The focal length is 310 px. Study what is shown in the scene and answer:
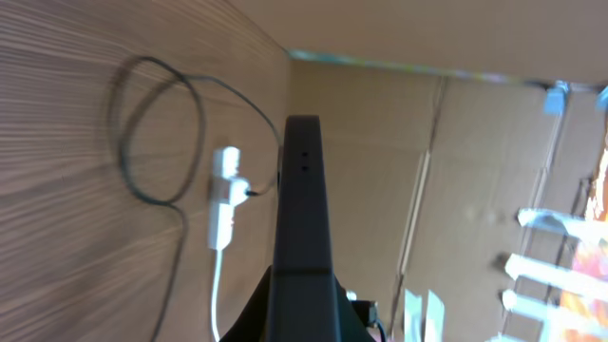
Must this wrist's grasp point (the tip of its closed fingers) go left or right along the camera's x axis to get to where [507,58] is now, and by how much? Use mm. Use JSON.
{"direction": "right", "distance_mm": 433}

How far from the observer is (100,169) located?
340mm

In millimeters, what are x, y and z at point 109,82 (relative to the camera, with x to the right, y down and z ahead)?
(-213, -97, 334)

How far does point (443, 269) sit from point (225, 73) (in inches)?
32.39

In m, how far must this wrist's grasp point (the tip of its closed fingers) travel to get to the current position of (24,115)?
0.30

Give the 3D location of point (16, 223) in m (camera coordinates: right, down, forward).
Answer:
(-0.251, 0.045, 0.266)

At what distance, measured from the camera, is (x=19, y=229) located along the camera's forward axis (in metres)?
0.27

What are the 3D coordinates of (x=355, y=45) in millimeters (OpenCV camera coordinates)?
(118, -294, 716)

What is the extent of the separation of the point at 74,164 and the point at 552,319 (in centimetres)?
118.8

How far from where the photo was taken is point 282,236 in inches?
3.04

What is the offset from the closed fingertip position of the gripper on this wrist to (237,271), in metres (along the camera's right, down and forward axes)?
(-0.175, 0.224, 0.702)

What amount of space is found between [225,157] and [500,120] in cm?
74.7

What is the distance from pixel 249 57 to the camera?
660 mm

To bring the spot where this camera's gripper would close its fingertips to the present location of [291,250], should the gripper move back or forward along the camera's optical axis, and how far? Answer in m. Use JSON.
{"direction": "back", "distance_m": 0.021}

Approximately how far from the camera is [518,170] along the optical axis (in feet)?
2.80

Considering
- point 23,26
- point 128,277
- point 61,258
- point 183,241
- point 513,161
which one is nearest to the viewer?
point 23,26

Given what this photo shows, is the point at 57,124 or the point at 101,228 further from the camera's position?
the point at 101,228

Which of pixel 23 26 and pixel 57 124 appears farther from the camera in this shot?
pixel 57 124

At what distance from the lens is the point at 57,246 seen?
1.003 ft

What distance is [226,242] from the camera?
641 millimetres

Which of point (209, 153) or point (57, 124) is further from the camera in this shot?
point (209, 153)

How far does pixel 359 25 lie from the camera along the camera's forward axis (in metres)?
0.58

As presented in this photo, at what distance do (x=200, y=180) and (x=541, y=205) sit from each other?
89.9cm

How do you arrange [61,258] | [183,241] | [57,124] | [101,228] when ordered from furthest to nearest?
[183,241]
[101,228]
[61,258]
[57,124]

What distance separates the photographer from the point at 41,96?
26.9 cm

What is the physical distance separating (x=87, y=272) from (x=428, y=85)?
880 millimetres

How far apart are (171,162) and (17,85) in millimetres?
222
